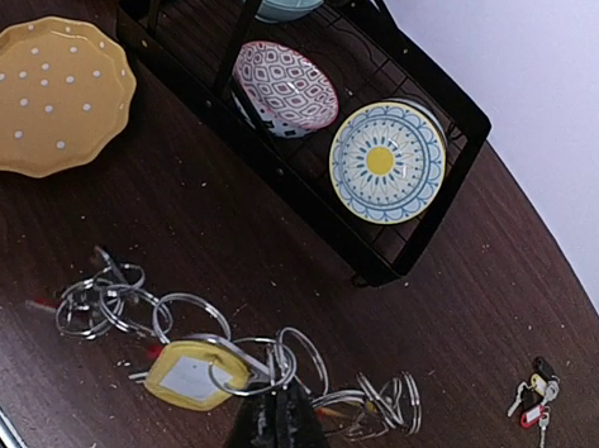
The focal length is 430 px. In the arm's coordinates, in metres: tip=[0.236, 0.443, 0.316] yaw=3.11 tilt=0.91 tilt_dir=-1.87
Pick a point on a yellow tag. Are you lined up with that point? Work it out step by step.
Yellow tag: at (177, 379)
Going straight down, the gripper lands at: (168, 375)
Error right in the image ≈ -0.022 m, after correcting for the viewing angle (in raw pixels, the point is right of the landing spot)
Error up in the image ≈ 0.005 m
Image right, in the arm's axes = (cos(yaw), sin(yaw)) = (cos(3.11), sin(3.11)) = (-1.000, 0.032)
Image up, in the arm's axes = (-sin(yaw), cos(yaw)) = (-0.032, -1.000)
Move = error right × image right + error up × image up = -0.022 × (-1.000, 0.032) + 0.005 × (-0.032, -1.000) = (0.022, -0.006) m
Target = tip + move = (0.236, 0.443) + (0.022, -0.006) = (0.258, 0.437) m
Length of the move = √(0.022² + (-0.006)²) = 0.023 m
Lined up (within 0.02 m)? 0.023 ≥ 0.02, so no
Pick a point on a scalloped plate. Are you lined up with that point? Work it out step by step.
Scalloped plate: at (42, 96)
Going straight down, the gripper lands at: (168, 375)
Error right in the image ≈ -0.157 m
Error up in the image ≈ 0.259 m
Image right, in the arm's axes = (cos(yaw), sin(yaw)) = (cos(3.11), sin(3.11)) = (-1.000, 0.032)
Image up, in the arm's axes = (-sin(yaw), cos(yaw)) = (-0.032, -1.000)
Move = error right × image right + error up × image up = -0.157 × (-1.000, 0.032) + 0.259 × (-0.032, -1.000) = (0.149, -0.264) m
Target = tip + move = (0.236, 0.443) + (0.149, -0.264) = (0.385, 0.179) m
Length of the move = √(0.149² + (-0.264)²) = 0.303 m
Lined up (within 0.02 m)? 0.303 ≥ 0.02, so no
